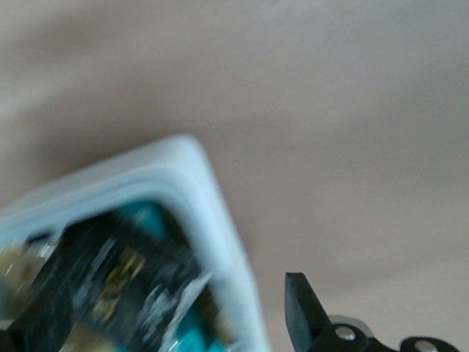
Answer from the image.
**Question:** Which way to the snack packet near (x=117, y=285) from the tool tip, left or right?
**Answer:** left

